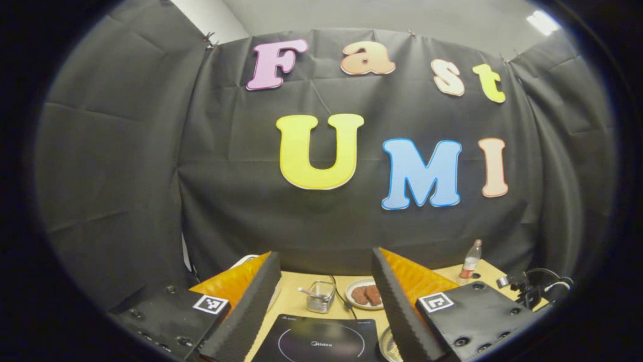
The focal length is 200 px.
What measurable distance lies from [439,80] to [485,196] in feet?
2.360

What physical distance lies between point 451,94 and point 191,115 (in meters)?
1.382

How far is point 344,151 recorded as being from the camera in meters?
0.799

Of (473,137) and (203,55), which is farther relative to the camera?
(203,55)

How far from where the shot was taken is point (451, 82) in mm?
745

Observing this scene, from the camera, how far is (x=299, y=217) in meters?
0.810

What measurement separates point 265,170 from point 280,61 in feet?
2.154

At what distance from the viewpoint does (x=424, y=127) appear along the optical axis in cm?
77.5

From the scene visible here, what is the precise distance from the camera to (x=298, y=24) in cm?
184.3

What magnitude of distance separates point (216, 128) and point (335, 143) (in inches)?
23.48

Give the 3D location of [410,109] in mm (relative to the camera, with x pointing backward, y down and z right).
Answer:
(-781, -367, 414)

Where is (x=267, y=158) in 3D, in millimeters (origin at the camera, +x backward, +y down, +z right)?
(-825, -108, -234)

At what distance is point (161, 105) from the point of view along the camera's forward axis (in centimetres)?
64.5

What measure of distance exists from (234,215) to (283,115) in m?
0.570

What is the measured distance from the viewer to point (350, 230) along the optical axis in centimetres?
79.6

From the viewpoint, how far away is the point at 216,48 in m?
0.850

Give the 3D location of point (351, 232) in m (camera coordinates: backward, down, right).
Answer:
(-0.796, 0.247, 0.125)

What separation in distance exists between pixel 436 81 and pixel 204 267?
1.698m

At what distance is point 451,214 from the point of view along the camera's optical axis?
751 millimetres

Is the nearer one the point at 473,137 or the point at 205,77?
the point at 473,137
